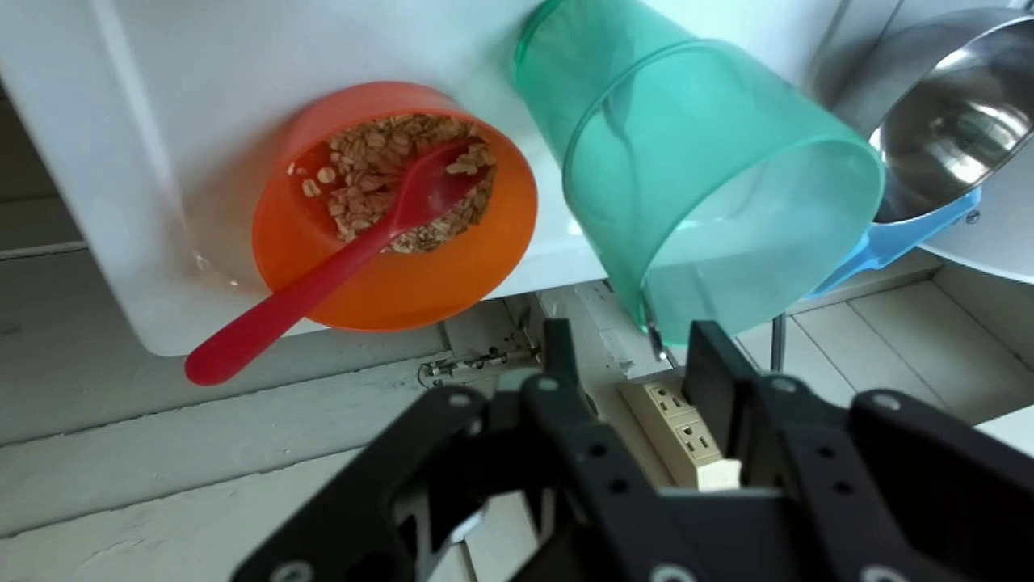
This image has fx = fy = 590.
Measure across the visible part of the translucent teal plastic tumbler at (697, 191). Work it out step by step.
True span ≈ 15.2 cm
Edges: (515, 58), (820, 282)
Span in the image = √((820 - 515)² + (282 - 58)²) = 378 px
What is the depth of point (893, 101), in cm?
28.0
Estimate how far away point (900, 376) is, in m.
0.639
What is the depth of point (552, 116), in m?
0.224
